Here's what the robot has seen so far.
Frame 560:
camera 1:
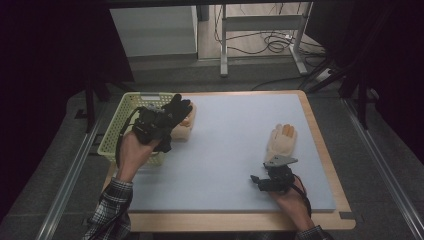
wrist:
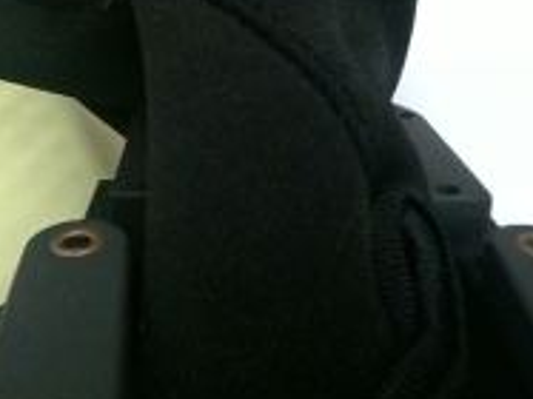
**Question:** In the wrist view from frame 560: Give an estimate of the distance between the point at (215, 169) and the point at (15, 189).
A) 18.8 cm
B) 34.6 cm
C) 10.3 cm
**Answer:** A) 18.8 cm

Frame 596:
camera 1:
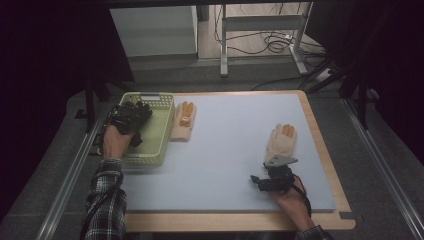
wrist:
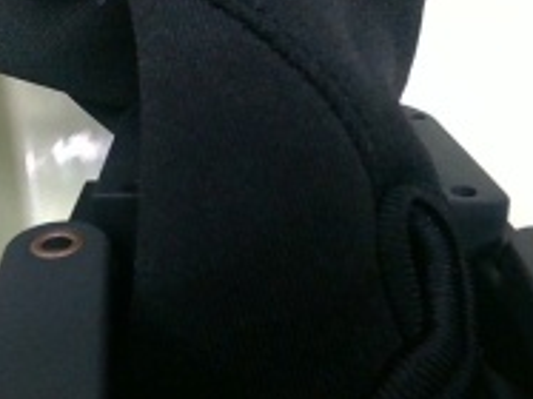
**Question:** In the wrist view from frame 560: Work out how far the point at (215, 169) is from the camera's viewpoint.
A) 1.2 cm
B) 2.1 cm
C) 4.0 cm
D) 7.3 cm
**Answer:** D) 7.3 cm

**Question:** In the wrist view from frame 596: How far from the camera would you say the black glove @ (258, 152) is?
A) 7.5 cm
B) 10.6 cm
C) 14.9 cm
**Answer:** A) 7.5 cm

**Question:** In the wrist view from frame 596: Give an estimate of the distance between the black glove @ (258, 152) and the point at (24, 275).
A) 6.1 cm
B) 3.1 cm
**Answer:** B) 3.1 cm

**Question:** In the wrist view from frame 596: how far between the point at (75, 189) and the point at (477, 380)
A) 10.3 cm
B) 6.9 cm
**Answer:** A) 10.3 cm

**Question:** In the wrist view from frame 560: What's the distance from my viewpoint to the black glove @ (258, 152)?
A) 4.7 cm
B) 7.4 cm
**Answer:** B) 7.4 cm

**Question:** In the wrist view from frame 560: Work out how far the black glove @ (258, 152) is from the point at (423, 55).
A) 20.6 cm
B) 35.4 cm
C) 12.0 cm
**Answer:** A) 20.6 cm

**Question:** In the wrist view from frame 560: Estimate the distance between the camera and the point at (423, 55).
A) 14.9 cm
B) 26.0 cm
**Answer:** B) 26.0 cm

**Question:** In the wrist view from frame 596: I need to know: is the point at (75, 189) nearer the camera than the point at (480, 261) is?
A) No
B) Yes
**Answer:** A) No

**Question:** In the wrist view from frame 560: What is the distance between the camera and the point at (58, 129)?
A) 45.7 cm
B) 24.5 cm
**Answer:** B) 24.5 cm

